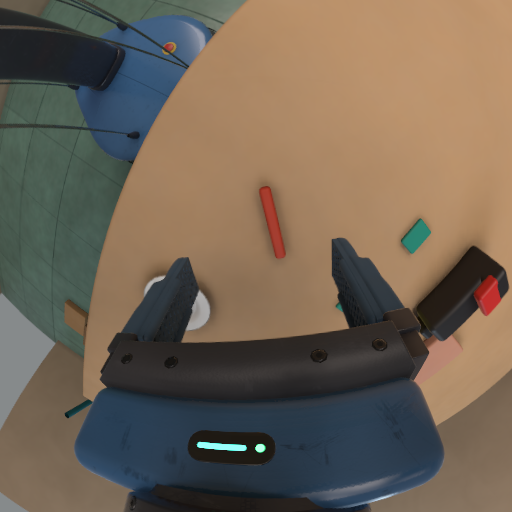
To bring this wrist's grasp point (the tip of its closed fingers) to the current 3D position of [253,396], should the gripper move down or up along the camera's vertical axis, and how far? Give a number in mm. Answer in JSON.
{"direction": "down", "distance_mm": 28}

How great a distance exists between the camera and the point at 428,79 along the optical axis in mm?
148

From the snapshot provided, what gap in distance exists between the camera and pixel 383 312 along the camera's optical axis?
77mm

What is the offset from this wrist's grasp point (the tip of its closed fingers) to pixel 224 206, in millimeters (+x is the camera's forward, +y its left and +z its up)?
(82, 36, 59)

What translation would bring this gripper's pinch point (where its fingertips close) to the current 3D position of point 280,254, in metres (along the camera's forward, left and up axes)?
(0.092, -0.023, 0.008)

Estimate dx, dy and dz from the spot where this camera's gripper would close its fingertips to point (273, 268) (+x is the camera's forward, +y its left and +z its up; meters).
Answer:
(0.114, -0.017, -0.008)

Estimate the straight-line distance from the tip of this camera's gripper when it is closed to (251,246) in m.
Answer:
0.104

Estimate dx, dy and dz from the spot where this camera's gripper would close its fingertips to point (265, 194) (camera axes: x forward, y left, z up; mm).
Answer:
(62, -6, 66)

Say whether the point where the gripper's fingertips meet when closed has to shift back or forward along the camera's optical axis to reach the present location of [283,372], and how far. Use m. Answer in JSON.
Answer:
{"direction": "back", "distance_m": 0.099}

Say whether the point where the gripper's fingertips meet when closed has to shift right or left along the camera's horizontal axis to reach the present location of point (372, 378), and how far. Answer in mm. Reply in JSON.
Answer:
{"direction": "right", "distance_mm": 25}

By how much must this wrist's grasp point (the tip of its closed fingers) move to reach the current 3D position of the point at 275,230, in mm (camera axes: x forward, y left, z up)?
(79, -16, 33)

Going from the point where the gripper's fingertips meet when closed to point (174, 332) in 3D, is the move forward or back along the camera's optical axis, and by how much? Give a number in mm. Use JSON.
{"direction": "back", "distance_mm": 37}

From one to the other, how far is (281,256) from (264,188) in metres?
0.075

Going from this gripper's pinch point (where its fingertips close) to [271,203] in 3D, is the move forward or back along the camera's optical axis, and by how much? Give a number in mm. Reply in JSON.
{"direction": "forward", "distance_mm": 66}

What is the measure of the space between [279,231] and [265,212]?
0.025 meters

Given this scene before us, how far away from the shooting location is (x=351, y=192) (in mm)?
221

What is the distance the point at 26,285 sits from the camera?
4.477 ft

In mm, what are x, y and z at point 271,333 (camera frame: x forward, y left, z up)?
(319, -22, -112)

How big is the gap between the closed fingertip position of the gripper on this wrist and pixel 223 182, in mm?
113
